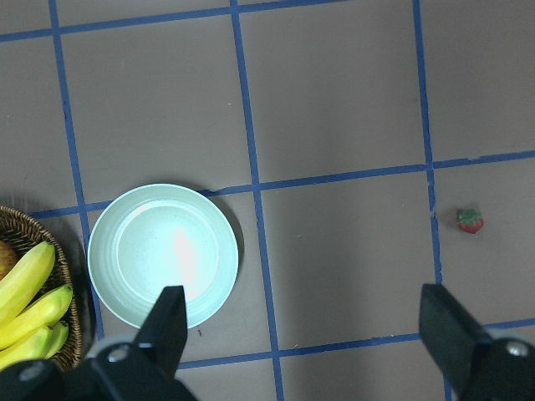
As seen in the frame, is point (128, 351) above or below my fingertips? below
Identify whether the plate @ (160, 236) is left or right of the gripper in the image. left
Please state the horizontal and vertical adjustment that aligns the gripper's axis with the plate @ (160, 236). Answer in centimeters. 17.2 to the left, then 8.6 down
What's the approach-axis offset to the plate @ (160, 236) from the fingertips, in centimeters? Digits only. 35.1
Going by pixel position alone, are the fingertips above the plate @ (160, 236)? no
